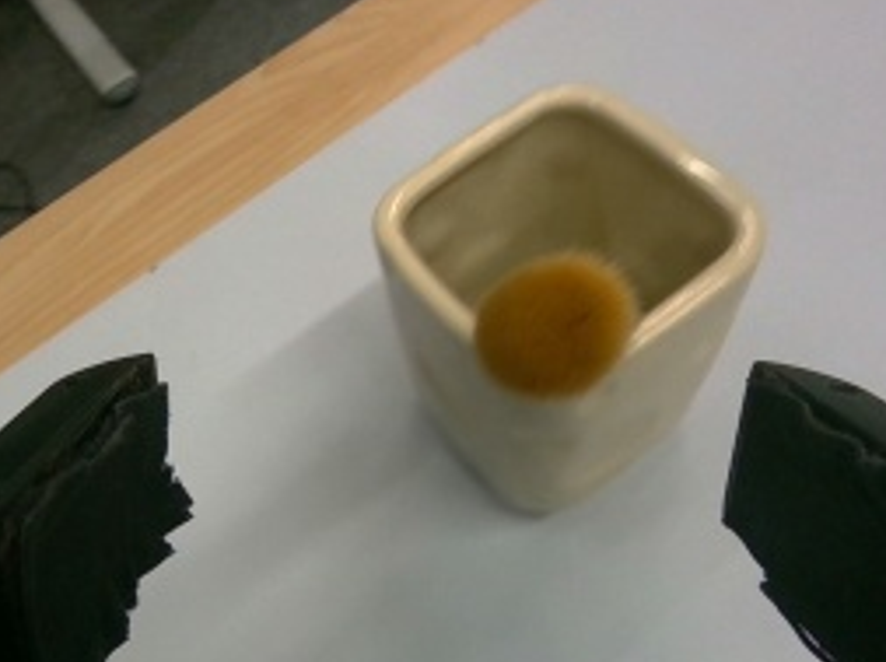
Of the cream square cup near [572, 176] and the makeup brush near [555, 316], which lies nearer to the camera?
Going with the makeup brush.
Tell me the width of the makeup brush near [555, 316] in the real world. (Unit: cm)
Looks like 2.8 centimetres.
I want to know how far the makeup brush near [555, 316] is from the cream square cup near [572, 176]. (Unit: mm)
Roughly 125 millimetres.
